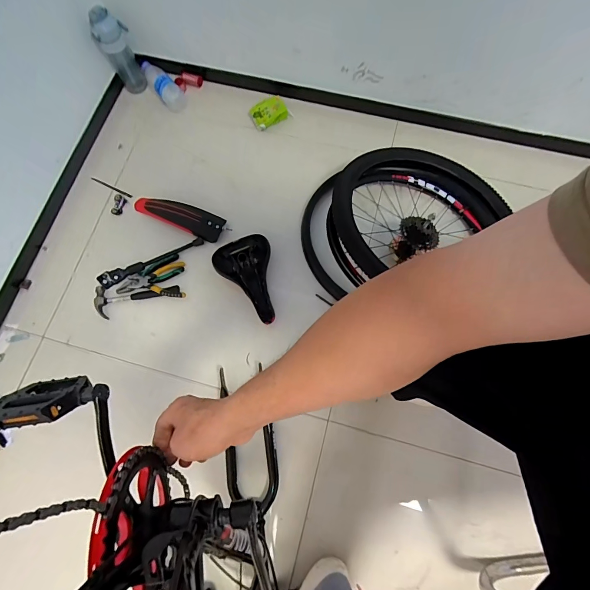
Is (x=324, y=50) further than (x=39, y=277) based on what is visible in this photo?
No

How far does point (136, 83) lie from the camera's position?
1033 mm

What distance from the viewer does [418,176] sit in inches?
38.40

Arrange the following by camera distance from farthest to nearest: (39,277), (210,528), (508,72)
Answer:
(39,277), (508,72), (210,528)

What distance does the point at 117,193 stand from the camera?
99.4 cm

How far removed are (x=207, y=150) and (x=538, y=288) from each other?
0.990 meters

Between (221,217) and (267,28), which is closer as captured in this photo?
(267,28)

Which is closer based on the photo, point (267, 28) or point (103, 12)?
point (267, 28)

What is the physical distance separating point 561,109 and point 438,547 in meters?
1.142

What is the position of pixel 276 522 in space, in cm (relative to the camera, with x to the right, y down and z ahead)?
(-4.4, 52.7, 77.9)

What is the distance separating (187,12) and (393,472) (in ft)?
3.971

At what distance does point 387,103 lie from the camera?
1.039 m

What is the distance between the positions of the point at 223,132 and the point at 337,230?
0.512 meters

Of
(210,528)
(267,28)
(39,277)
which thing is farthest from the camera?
(39,277)

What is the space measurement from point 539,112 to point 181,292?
3.570 feet

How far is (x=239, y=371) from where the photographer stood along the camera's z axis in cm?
87.6

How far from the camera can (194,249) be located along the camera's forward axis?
946mm

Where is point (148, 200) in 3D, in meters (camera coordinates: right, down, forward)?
(-0.417, -0.269, 0.957)

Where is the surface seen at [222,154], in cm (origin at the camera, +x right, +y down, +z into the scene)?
(-21.9, -42.7, 102.0)

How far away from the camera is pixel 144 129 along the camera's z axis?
41.55 inches

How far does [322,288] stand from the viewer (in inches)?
36.00

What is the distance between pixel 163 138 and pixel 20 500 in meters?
1.023

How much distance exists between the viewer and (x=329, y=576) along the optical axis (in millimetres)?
694
